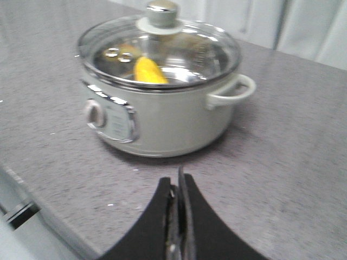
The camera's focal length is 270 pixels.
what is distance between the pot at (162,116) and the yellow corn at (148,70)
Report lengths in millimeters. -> 135
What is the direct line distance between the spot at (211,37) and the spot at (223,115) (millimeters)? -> 155
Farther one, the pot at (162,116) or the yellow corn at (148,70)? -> yellow corn
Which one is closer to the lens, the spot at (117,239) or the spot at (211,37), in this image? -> spot at (117,239)
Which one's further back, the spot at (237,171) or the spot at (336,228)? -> spot at (237,171)
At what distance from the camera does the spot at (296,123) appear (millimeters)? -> 489
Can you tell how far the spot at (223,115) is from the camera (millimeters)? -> 386
